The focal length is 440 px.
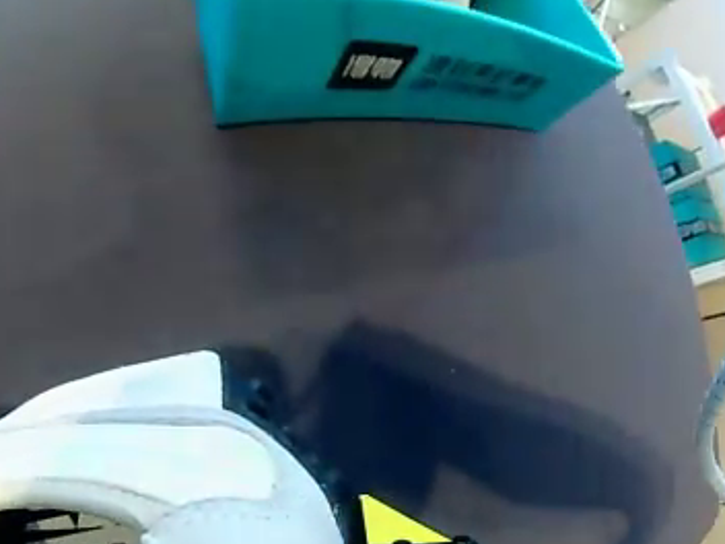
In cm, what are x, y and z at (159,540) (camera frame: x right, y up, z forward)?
(-3.6, -4.6, 5.9)

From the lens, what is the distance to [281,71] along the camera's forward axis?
27.4 centimetres

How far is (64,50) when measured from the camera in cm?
28.2

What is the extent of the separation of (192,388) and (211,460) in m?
0.040

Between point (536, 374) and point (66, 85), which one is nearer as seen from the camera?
point (66, 85)

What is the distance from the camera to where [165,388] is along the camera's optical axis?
0.358ft

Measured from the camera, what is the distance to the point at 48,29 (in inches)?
11.05

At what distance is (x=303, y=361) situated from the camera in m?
0.288

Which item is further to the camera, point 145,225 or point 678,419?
point 678,419

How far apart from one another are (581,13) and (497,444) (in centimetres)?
45.1

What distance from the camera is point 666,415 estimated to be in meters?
0.448

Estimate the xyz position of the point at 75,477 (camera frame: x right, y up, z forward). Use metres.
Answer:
(-0.057, -0.039, 0.065)

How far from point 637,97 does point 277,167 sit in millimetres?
1971

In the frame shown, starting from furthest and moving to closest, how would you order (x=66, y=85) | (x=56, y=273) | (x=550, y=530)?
(x=550, y=530) > (x=66, y=85) > (x=56, y=273)

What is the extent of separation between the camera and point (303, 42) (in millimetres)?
252

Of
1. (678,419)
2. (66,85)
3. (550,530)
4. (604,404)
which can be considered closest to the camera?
(66,85)

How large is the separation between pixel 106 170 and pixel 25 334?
0.426ft

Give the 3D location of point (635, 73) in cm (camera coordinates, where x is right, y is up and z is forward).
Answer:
(101.9, 78.5, 127.2)

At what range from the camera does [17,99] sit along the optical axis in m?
0.255

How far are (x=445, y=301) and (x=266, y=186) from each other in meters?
0.166

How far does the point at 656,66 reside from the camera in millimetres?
1181

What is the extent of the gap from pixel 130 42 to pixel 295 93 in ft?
0.554

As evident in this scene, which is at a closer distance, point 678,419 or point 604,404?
point 604,404
